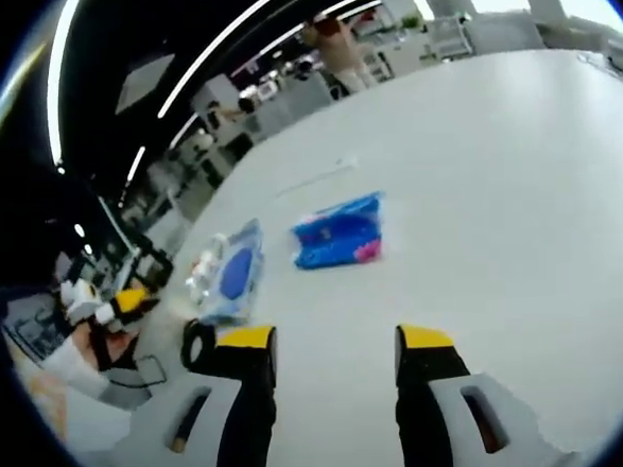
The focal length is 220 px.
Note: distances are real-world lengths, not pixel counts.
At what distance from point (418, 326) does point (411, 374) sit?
13.1 centimetres

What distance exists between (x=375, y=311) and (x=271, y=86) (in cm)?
381.8

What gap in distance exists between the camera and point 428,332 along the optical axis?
8.3cm

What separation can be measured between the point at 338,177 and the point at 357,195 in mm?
86

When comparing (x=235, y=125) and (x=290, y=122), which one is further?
(x=235, y=125)

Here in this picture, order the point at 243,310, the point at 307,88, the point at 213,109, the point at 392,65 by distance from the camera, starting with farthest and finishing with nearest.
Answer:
the point at 213,109 → the point at 392,65 → the point at 307,88 → the point at 243,310

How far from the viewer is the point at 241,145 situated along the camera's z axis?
3150 mm

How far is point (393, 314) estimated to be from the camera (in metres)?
0.20

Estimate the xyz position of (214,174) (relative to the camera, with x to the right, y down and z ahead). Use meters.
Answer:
(-1.968, -1.165, 4.140)

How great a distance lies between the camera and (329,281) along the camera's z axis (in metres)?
0.27

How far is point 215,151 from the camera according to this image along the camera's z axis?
12.693 ft

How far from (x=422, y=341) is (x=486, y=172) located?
10.34 inches

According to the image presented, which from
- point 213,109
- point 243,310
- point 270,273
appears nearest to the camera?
point 243,310

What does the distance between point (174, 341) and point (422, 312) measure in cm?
50.4

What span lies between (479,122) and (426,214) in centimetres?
23.7

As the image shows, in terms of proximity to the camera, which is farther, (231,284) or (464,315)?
(231,284)

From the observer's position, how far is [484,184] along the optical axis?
8.41 inches

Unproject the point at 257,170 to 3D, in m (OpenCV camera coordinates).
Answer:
(-0.200, -0.229, 0.784)

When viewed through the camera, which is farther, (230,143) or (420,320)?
(230,143)

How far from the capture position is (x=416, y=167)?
1.010 feet

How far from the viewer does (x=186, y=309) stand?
45.4cm

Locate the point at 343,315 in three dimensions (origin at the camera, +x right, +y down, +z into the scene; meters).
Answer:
(0.033, 0.089, 0.229)

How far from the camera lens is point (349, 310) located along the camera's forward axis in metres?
0.23
